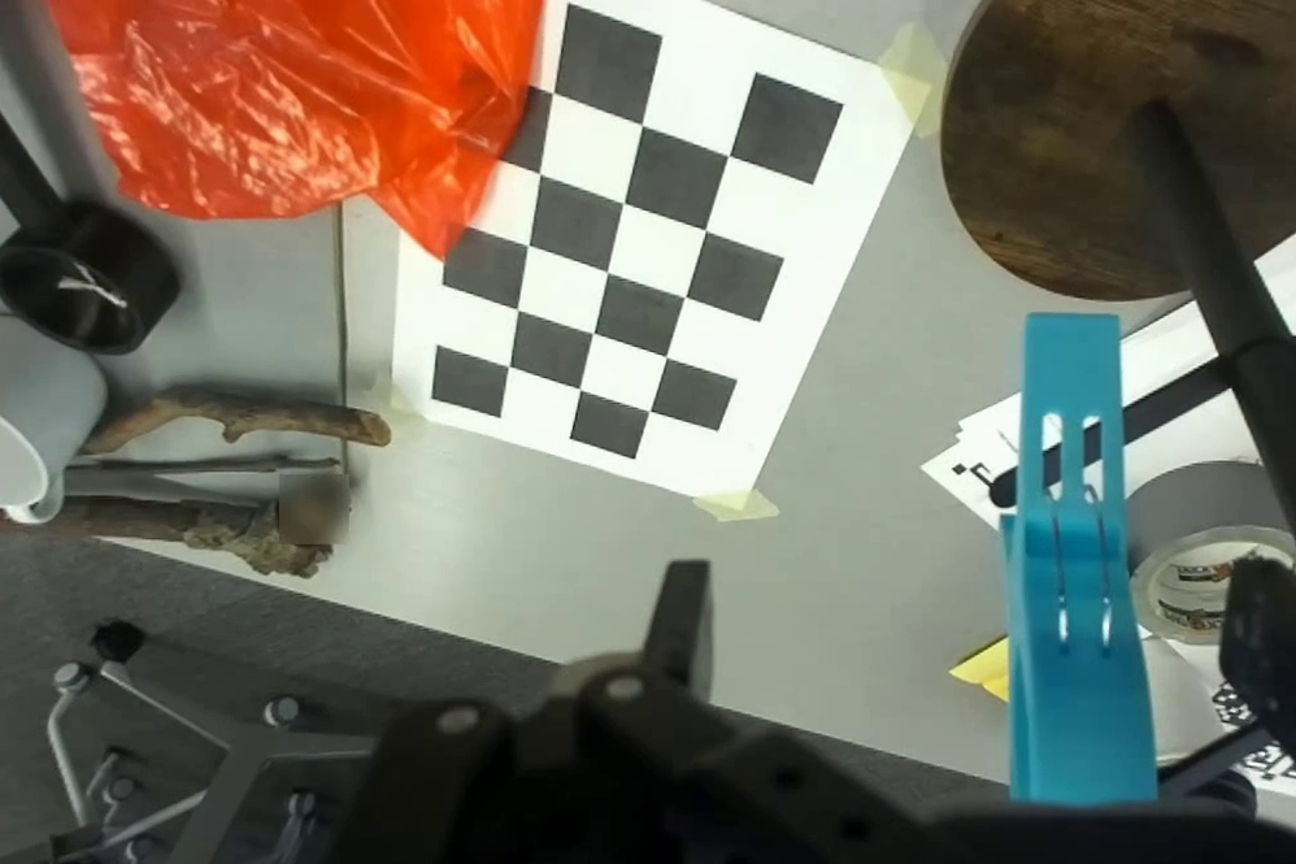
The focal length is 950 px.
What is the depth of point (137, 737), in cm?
240.1
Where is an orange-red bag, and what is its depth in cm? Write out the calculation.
Location: (277, 105)
Endpoints: (98, 128), (514, 128)
Apparent size = 514 - 98 = 416 px
Actual size ≈ 18.9 cm
Distance = focal length × actual size / apparent size = 950 × 18.9 / 416 = 43.2 cm
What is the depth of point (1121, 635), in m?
0.187
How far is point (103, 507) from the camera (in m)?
0.610
